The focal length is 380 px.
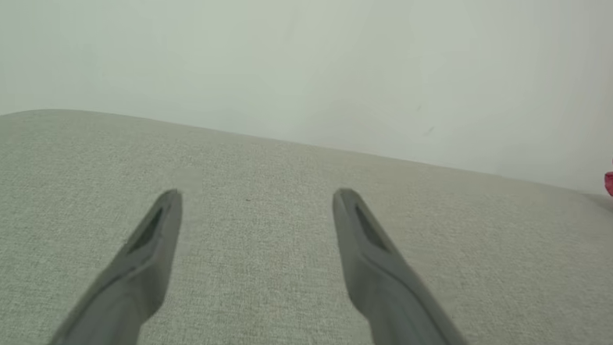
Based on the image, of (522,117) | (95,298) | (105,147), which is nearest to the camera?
(95,298)

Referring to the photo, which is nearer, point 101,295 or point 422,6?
point 101,295

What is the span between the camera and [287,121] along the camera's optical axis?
0.62 meters

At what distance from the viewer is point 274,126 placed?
620mm

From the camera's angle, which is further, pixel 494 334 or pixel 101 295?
pixel 494 334

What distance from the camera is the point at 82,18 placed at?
517 millimetres

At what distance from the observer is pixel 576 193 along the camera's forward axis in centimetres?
52.4

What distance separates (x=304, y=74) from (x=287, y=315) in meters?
0.45

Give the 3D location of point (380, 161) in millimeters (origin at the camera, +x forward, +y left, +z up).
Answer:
(453, -84, 12)

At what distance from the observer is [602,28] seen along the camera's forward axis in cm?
61.7

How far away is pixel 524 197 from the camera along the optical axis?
449 mm

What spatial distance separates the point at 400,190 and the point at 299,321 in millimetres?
209

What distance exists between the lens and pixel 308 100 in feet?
2.00

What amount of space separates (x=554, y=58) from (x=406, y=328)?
0.70 meters

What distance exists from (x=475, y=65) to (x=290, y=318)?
54.7cm

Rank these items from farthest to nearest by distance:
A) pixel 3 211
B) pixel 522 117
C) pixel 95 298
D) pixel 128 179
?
pixel 522 117 > pixel 128 179 > pixel 3 211 > pixel 95 298

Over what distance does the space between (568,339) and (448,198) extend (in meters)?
0.17

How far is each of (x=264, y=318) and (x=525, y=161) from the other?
63.7cm

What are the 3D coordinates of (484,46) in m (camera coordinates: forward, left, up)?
(0.611, -0.265, 0.190)

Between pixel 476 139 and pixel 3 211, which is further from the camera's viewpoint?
pixel 476 139

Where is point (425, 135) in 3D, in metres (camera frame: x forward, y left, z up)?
(0.657, -0.193, 0.061)

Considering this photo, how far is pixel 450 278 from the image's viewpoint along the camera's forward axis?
10.85 inches

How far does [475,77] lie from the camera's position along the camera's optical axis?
628 mm
